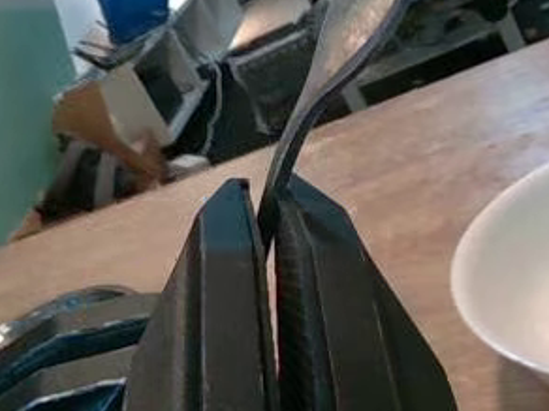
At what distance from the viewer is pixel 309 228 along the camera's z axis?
90mm

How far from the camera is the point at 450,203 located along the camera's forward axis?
48.1 centimetres

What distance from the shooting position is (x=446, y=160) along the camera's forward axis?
0.531m

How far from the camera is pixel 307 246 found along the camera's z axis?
0.087 meters

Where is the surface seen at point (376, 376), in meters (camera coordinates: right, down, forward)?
(0.009, 0.015, 0.074)

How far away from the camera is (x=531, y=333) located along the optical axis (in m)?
0.306

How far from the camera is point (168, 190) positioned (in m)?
0.742

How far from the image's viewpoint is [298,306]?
8.1cm

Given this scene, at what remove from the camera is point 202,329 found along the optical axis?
76 mm

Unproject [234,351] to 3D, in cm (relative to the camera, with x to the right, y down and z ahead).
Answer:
(-0.4, 1.4, 7.4)

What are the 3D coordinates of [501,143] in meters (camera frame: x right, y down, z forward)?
(0.146, -0.042, 0.514)

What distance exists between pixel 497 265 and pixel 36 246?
1.839 ft

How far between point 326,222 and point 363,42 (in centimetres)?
2.3

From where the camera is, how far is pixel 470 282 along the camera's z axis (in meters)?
0.314
